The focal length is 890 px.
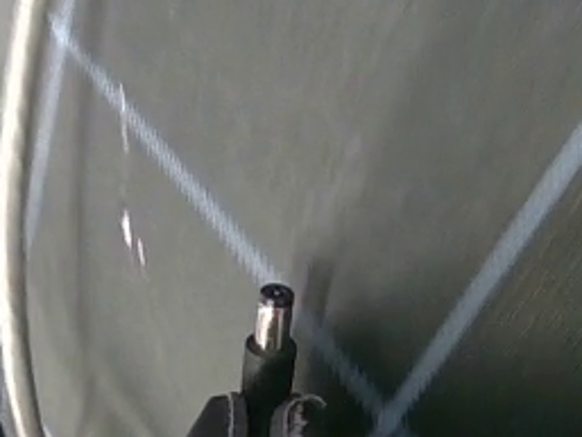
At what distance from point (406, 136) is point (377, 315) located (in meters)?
0.03

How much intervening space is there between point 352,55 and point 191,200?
0.05m

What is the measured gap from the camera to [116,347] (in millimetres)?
197

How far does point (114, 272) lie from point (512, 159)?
10.5 cm

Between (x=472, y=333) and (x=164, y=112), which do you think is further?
(x=164, y=112)

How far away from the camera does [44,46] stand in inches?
7.56

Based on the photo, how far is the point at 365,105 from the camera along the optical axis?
12.5 centimetres

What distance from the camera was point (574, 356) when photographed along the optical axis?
107mm

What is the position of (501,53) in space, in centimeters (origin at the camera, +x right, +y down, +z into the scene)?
(2.5, -1.9, 10.7)

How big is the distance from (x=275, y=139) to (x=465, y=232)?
3.8cm

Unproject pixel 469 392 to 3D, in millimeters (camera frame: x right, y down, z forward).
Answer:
(25, 24, 121)

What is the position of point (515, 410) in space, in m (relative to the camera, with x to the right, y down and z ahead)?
(0.030, 0.026, 0.116)

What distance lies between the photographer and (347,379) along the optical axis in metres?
0.14

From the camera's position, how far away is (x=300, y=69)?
0.13 meters

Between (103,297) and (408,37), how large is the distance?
0.11 metres

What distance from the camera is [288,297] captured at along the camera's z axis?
13.3 centimetres

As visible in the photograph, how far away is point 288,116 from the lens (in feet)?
0.45

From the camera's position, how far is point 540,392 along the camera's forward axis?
0.11 m

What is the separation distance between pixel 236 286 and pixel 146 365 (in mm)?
42
